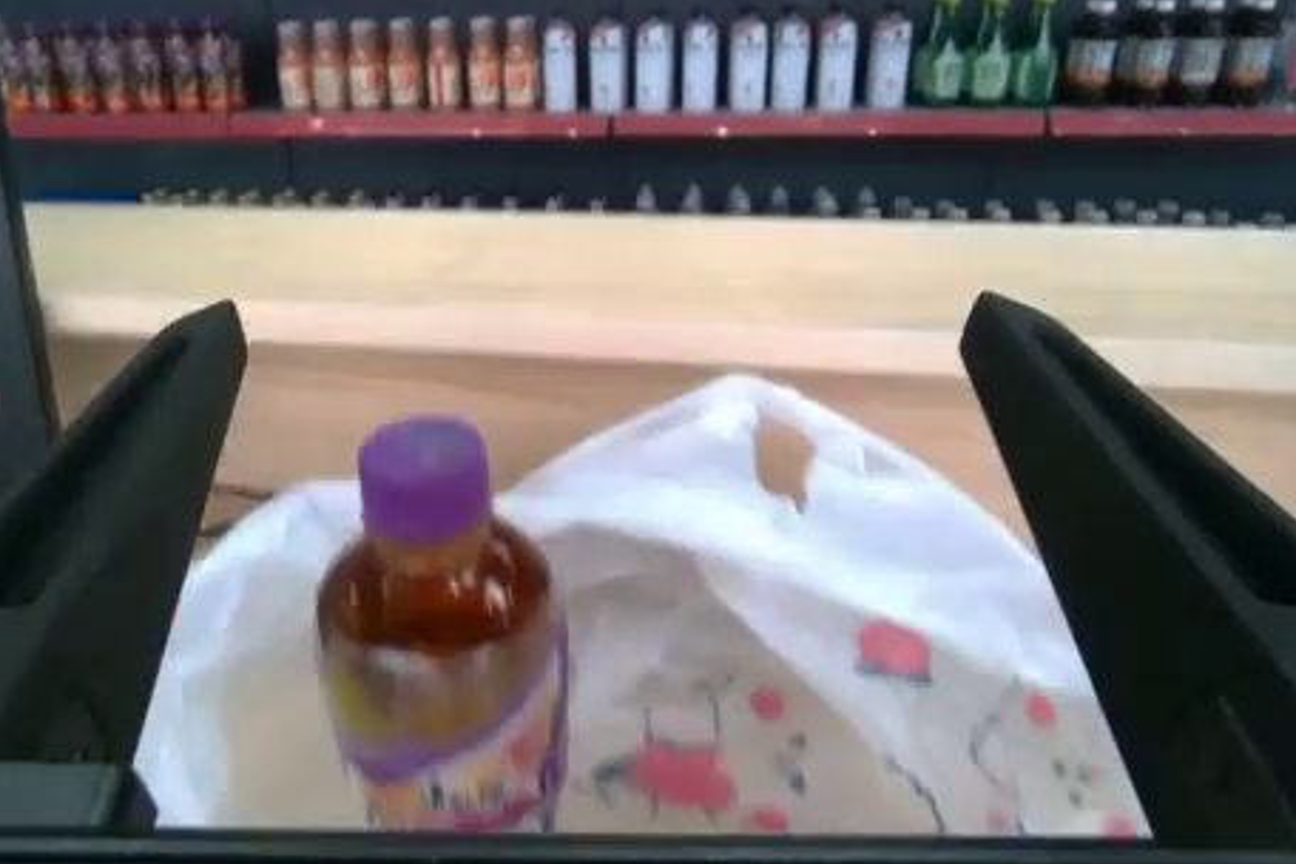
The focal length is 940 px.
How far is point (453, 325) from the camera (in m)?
0.396
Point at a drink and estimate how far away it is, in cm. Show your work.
Position in the image: (891, 49)
Endpoints: (886, 109), (893, 10)
Size in the image = √((893 - 886)² + (109 - 10)²) = 99 px
True size ≈ 17.1 cm
Depth = focal length × true size / size in the image = 940 × 17.1 / 99 = 162.4 cm
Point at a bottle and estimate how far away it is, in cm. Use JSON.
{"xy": [990, 58], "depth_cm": 162.9}
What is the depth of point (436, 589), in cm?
20.7
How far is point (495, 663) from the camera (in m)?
0.210
